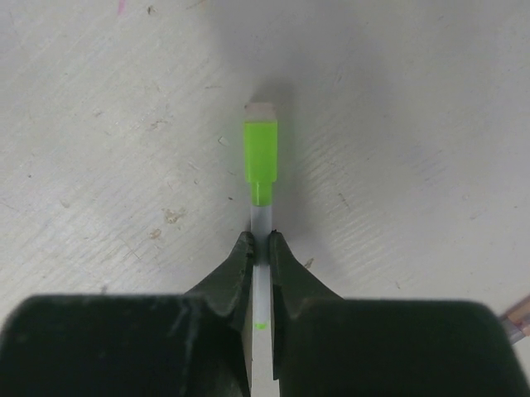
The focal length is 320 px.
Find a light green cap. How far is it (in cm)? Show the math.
Position in the image: (260, 136)
Edge pixels: (260, 103), (260, 205)
Span in the image = 205 - 103 = 102 px
Physical span ~ 4.1 cm
Distance from the camera = focal length * physical span / span in the image = 320 * 4.1 / 102 = 12.9 cm
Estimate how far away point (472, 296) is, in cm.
17.1
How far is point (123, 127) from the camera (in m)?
0.129
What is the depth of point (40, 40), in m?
0.115
